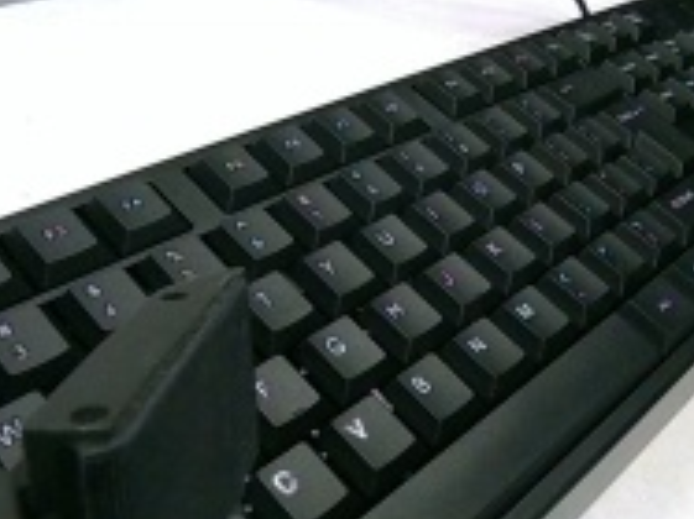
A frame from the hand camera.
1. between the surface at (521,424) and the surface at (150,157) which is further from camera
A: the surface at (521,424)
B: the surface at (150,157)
B
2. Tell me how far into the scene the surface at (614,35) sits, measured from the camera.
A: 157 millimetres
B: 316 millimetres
B
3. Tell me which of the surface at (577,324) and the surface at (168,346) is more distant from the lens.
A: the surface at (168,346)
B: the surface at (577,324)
B
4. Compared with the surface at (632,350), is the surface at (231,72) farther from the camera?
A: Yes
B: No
A
